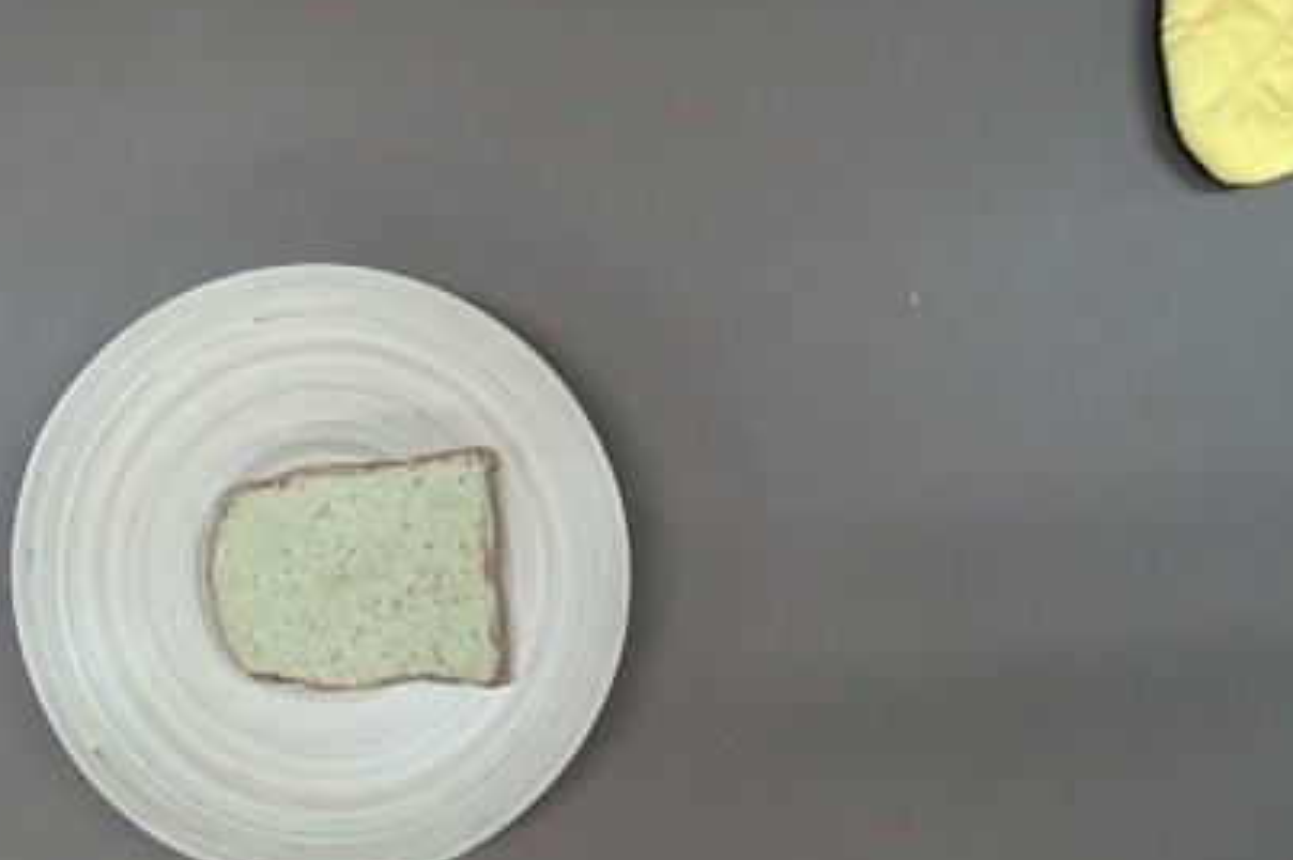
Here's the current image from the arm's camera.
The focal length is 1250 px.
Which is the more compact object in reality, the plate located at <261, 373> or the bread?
The bread.
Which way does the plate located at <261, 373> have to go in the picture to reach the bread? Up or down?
Down.
